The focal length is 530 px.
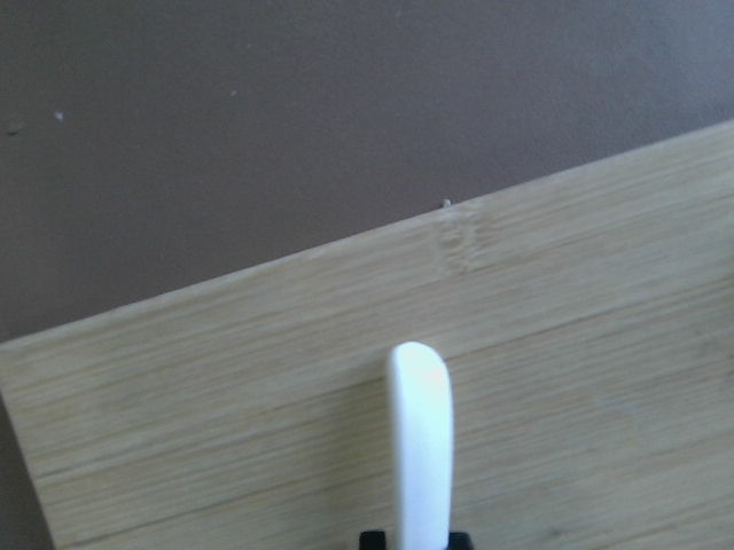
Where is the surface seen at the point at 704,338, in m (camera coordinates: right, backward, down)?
(0.096, -0.152, 0.019)

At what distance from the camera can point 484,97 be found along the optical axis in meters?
0.165

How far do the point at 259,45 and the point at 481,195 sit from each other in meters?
0.083

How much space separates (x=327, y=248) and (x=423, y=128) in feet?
0.162

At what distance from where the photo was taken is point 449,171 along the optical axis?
0.167 m

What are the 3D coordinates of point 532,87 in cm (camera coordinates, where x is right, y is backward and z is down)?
(5.1, -16.5, -5.8)

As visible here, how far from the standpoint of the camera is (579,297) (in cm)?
15.2

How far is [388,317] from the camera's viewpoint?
153 millimetres

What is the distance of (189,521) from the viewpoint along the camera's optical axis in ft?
0.516

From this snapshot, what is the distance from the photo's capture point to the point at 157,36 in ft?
0.542

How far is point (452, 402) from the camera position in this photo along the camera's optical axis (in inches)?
6.06

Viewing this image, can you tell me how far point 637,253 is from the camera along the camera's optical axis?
15.1 centimetres

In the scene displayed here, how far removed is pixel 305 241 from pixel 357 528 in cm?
8.8

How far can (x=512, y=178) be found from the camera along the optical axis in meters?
0.166

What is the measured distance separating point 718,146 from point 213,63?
0.495 feet

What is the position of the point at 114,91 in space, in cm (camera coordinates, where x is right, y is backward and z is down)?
(-8.0, -16.7, -5.7)

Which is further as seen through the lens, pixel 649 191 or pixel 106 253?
pixel 106 253

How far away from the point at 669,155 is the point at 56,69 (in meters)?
0.186

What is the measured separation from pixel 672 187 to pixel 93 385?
0.176 m
